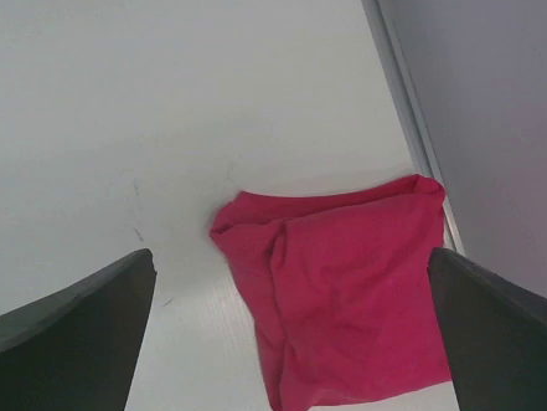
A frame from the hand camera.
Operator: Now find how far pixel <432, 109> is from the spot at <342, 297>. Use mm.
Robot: Best guess: 257mm.
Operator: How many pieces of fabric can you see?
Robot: There is one piece of fabric.
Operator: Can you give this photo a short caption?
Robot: Folded red cloth on a pale surface
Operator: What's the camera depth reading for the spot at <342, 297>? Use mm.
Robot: The camera is 446mm from the spot at <342, 297>.
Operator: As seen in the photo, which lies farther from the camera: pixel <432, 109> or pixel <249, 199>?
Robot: It's pixel <432, 109>.
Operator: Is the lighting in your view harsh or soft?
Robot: The lighting is soft and fairly dim, with no harsh shadows.
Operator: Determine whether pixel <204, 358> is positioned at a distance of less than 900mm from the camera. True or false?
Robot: true
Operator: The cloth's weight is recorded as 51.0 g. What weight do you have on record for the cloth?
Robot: 51.0 g
